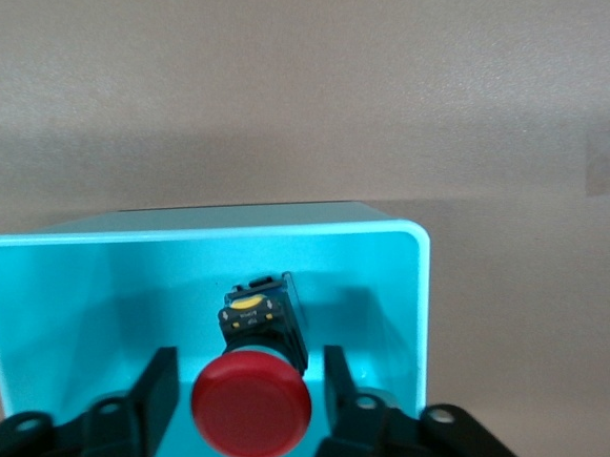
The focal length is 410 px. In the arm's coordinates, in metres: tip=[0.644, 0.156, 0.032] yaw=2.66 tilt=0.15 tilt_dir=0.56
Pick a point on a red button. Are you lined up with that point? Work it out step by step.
Red button: at (251, 408)
Where the gripper would land: (251, 366)
Gap right in the image ~ 0.006 m
Gap up in the image ~ 0.011 m (as if seen from straight overhead; perspective puts the point's pixel below the landing spot)
Image right, in the arm's axes = (cos(yaw), sin(yaw)) = (cos(2.66), sin(2.66)) = (-0.886, 0.463)
Image up, in the arm's axes = (-sin(yaw), cos(yaw)) = (-0.463, -0.886)
Move = gap right * image right + gap up * image up = 0.006 * (-0.886, 0.463) + 0.011 * (-0.463, -0.886) = (-0.010, -0.007) m
Target = tip + move = (0.644, 0.156) + (-0.010, -0.007) = (0.634, 0.149) m
Distance to move = sqrt((-0.010)**2 + (-0.007)**2) = 0.012 m
Lined up (within 0.02 m)? 0.012 < 0.02, so yes
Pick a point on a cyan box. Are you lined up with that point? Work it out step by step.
Cyan box: at (201, 235)
Where the gripper would land: (251, 366)
Gap right in the image ~ -0.010 m
Gap up in the image ~ 0.062 m
Image right, in the arm's axes = (cos(yaw), sin(yaw)) = (cos(2.66), sin(2.66)) = (-0.886, 0.463)
Image up, in the arm's axes = (-sin(yaw), cos(yaw)) = (-0.463, -0.886)
Move = gap right * image right + gap up * image up = -0.010 * (-0.886, 0.463) + 0.062 * (-0.463, -0.886) = (-0.020, -0.060) m
Target = tip + move = (0.644, 0.156) + (-0.020, -0.060) = (0.624, 0.096) m
Distance to move = sqrt((-0.020)**2 + (-0.060)**2) = 0.063 m
Lined up (within 0.02 m)? 0.063 >= 0.02, so no
